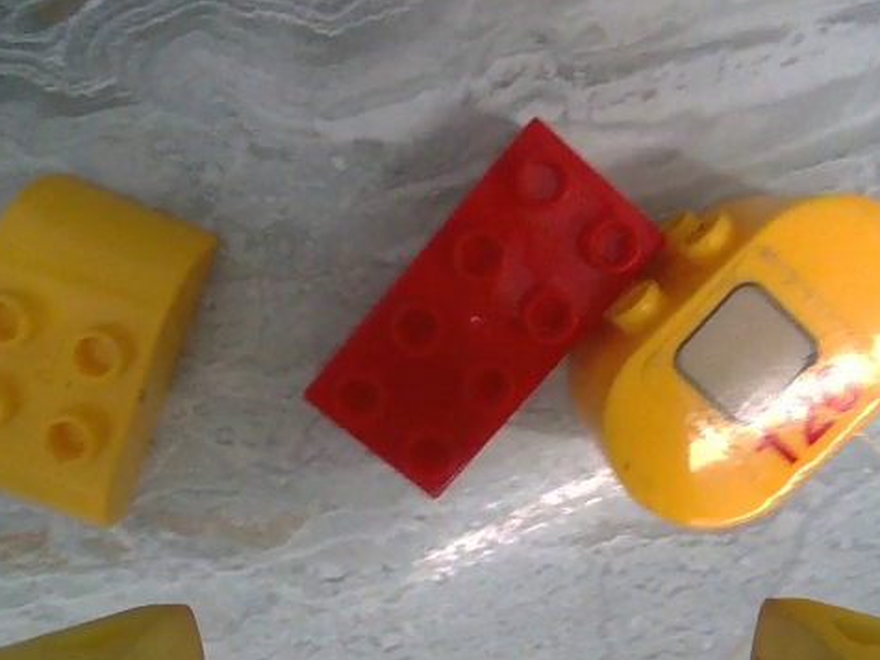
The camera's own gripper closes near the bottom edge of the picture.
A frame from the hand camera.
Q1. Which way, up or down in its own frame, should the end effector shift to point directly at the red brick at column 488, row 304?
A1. up

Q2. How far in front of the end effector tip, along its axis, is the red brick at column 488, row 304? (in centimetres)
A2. 5.0 cm

